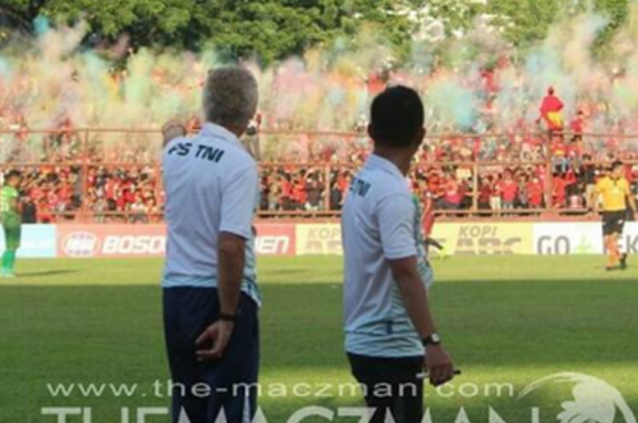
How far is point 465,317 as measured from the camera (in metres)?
22.9

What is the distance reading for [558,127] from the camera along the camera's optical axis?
49113 mm

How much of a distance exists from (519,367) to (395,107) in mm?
9183

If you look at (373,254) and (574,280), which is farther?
(574,280)

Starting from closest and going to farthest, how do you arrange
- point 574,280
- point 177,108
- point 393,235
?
point 393,235 → point 574,280 → point 177,108

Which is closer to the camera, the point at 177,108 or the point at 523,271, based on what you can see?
the point at 523,271

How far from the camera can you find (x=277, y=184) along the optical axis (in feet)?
154

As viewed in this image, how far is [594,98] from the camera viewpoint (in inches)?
2460

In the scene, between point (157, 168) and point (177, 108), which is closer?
point (157, 168)

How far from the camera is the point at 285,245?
4644cm

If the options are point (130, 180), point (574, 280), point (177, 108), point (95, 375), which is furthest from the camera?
point (177, 108)

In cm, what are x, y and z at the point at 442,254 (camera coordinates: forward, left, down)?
(4445, -286, 101)

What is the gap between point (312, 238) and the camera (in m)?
46.4

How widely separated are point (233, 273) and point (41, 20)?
56.3 metres

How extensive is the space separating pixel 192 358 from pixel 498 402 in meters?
5.99

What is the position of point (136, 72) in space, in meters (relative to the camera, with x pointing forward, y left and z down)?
(61.03, 5.82, -4.44)

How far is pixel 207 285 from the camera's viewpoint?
25.4ft

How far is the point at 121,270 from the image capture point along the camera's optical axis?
38184mm

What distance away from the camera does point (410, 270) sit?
7.30m

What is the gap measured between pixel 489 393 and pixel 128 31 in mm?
51099

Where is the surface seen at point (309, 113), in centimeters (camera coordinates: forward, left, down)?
(5886, 28, -302)

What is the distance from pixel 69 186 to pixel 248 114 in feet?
130

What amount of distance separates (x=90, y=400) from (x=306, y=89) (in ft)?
155
